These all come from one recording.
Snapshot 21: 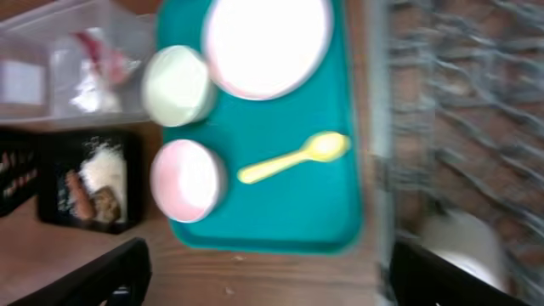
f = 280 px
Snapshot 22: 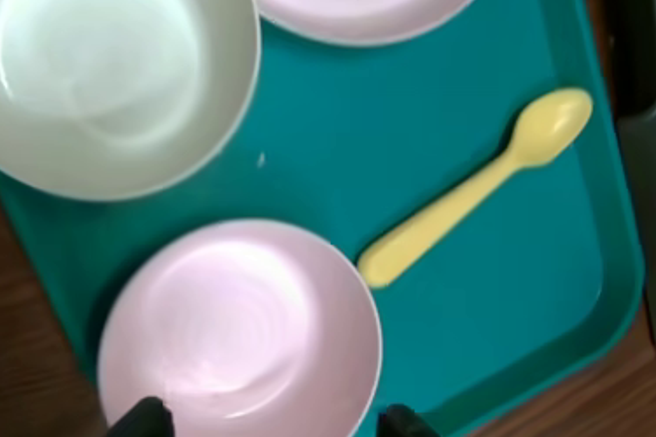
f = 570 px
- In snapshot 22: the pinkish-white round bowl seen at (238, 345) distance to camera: 27.0 cm.
